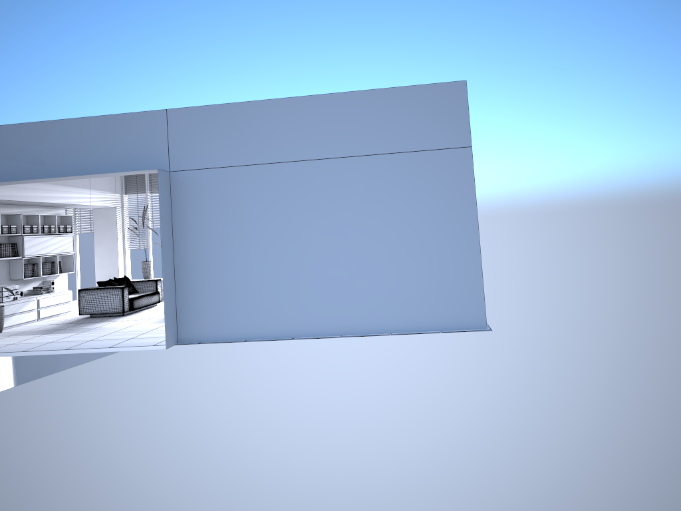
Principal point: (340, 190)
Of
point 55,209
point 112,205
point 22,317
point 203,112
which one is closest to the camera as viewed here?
point 203,112

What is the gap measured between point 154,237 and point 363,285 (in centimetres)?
1947

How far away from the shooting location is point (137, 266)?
2365 cm

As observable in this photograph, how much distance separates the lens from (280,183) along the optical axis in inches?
295

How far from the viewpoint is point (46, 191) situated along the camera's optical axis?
11407mm

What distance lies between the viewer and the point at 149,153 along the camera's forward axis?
25.4 feet

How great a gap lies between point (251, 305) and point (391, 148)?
2654 mm

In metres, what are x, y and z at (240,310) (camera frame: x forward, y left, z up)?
(7.46, 1.27, -1.53)

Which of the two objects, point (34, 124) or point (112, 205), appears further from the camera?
point (112, 205)

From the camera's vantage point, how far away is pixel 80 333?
897cm

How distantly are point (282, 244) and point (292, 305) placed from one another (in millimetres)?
770

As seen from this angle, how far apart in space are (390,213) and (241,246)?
1.94 metres

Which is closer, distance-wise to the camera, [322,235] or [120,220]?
[322,235]

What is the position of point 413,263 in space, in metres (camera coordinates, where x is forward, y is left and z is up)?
(7.22, -0.91, -0.90)

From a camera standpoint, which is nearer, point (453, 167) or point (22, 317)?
point (453, 167)

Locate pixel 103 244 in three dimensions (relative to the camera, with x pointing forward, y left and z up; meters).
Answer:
(14.01, 5.67, -1.30)

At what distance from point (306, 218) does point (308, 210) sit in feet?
0.34

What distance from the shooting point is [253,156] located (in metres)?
7.56

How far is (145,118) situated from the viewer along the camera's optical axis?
7.78m

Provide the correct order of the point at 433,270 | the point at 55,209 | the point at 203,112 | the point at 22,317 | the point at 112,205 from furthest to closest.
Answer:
the point at 112,205 > the point at 55,209 > the point at 22,317 > the point at 203,112 > the point at 433,270

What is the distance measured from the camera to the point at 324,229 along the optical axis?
24.2 ft

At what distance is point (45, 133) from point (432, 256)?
17.8 ft

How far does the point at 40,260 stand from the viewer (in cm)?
1158
